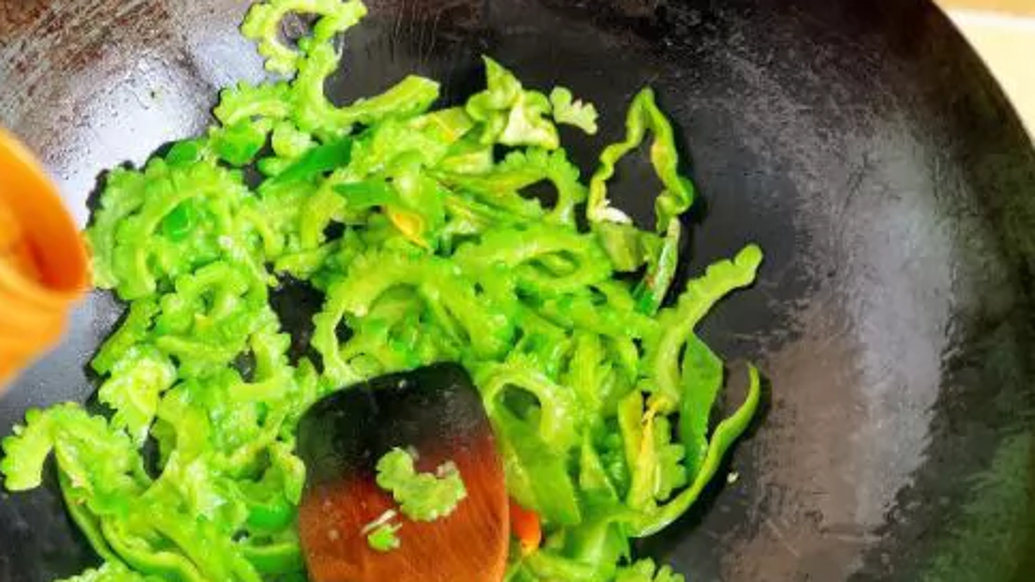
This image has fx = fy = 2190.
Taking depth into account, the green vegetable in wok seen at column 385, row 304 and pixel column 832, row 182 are 0.11 meters apart.
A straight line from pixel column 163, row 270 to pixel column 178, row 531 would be 0.07 meters long.
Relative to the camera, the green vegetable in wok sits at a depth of 0.54 meters.
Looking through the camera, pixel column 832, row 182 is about 0.53 meters away.
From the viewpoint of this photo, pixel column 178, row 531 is 0.50 meters away.
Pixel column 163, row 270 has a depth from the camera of 0.53 meters.
